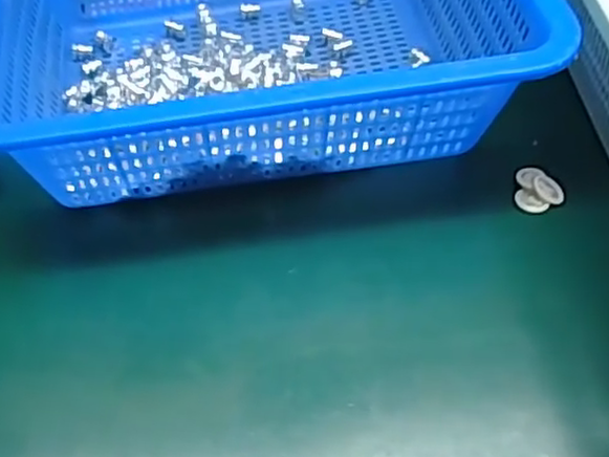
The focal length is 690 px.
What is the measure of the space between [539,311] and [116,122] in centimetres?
25.9

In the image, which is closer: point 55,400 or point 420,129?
point 55,400

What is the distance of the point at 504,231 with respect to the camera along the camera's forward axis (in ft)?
1.48

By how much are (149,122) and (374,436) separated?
20.2 centimetres

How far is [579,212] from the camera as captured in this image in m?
0.45

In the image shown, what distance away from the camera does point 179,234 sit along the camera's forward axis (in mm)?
466

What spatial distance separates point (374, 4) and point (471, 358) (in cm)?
31.9

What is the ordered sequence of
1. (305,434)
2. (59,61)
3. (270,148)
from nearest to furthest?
1. (305,434)
2. (270,148)
3. (59,61)

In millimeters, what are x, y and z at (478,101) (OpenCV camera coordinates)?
(101, -75, 421)

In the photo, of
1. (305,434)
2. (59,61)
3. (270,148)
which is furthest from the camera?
(59,61)

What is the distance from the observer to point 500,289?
1.382 feet

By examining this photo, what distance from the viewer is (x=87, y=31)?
561mm

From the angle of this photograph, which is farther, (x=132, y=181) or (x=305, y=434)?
(x=132, y=181)

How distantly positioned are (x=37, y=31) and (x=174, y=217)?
0.18 m

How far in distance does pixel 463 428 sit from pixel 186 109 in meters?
0.22

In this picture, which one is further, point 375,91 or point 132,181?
point 132,181

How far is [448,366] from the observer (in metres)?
0.39

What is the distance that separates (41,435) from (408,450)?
193mm

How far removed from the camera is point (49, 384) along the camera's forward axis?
0.37 metres

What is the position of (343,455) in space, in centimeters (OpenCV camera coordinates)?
(1.9, 11.6, 35.4)

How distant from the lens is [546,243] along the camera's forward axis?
44.0cm

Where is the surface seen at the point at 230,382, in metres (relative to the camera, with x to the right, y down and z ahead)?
(-0.041, 0.084, 0.374)

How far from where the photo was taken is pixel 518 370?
0.39 metres
